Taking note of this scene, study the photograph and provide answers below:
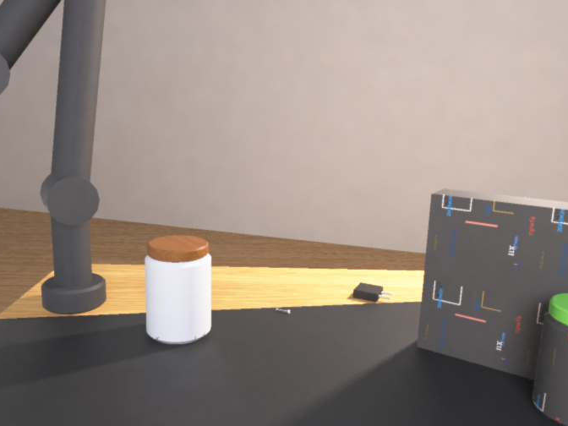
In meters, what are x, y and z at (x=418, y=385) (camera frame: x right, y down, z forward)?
(0.146, 0.187, 0.565)

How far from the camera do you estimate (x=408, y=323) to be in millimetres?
724

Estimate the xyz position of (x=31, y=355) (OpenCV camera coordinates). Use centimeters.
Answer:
(-29.4, 16.6, 59.1)

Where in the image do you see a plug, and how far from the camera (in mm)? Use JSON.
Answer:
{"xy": [369, 292], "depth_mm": 799}

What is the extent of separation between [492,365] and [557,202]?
200 mm

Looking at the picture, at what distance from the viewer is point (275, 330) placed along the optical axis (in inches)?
26.97

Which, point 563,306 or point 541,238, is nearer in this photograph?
point 563,306

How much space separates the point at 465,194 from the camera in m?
0.613

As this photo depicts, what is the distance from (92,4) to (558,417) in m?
0.706

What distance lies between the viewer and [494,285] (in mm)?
591

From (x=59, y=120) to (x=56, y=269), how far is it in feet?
0.680

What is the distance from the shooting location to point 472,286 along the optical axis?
1.983 ft

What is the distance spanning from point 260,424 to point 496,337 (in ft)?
0.967

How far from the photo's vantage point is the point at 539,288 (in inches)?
22.30

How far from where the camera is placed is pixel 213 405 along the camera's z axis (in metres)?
0.510

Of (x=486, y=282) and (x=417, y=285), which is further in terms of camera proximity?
(x=417, y=285)

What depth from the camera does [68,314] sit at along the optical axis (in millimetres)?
707

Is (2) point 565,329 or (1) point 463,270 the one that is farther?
(1) point 463,270

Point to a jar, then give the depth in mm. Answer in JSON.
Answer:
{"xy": [177, 289], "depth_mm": 613}
